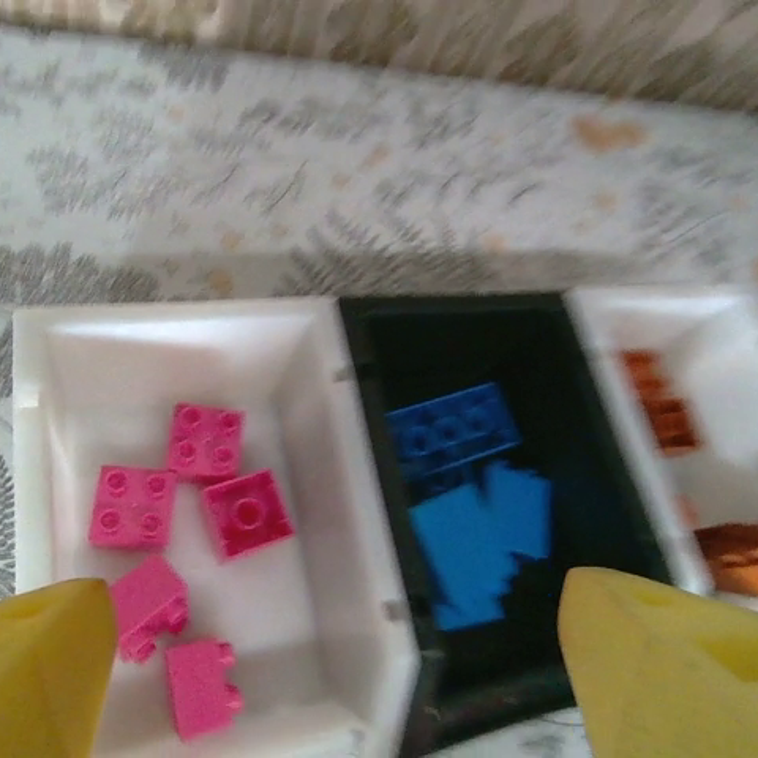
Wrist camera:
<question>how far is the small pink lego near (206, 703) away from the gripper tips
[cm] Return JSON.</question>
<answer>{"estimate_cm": 16.0}</answer>
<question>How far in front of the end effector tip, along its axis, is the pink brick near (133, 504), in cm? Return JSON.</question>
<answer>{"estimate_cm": 13.5}</answer>
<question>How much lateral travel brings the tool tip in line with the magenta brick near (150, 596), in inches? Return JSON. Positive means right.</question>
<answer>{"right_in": -2.7}</answer>
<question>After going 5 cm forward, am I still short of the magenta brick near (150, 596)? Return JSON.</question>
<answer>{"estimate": true}</answer>
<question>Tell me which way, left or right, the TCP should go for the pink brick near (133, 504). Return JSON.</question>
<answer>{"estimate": "left"}</answer>
